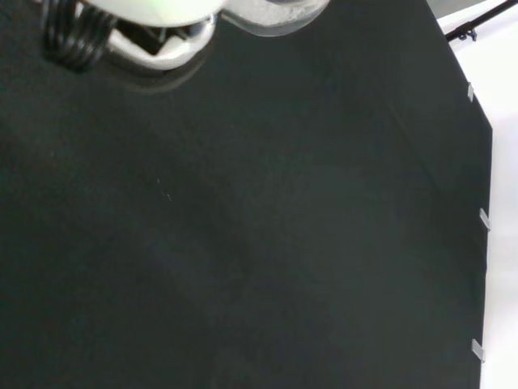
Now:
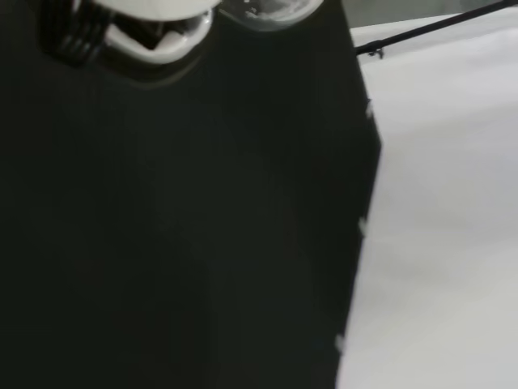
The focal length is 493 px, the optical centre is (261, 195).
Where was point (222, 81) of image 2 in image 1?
[301, 78]
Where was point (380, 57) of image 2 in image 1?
[473, 39]
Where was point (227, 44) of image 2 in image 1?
[301, 41]
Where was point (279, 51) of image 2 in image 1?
[358, 42]
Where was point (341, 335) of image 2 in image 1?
[479, 339]
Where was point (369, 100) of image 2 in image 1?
[469, 84]
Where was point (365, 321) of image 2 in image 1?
[505, 321]
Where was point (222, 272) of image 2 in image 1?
[331, 273]
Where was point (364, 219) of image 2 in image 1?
[486, 210]
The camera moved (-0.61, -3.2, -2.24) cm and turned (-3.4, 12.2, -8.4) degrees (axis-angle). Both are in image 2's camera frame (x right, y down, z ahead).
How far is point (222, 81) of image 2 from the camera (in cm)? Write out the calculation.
In image 1: (301, 78)
Lens distortion: small
Corrected for the turn = (301, 78) rotated by (3.4, -12.2, 8.4) degrees = (215, 46)
Disparity in y = 46 - 81 = -35 px
Pixels from centre = 46 - 195 = -149 px
Depth = (focal length * move down - pixels from centre * move ahead) / disparity = (493 * (-3.2) - (-149) * (-2.24)) / (-35) = (-1577.6 - 333.76) / (-35) = -1911.36 / (-35) = 54.6 cm
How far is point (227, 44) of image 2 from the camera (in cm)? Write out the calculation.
In image 1: (301, 41)
Lens distortion: small
Corrected for the turn = (301, 41) rotated by (3.4, -12.2, 8.4) degrees = (221, 8)
Disparity in y = 8 - 44 = -36 px
Pixels from centre = 8 - 195 = -187 px
Depth = (focal length * move down - pixels from centre * move ahead) / disparity = (493 * (-3.2) - (-187) * (-2.24)) / (-36) = (-1577.6 - 418.88) / (-36) = -1996.48 / (-36) = 55.5 cm
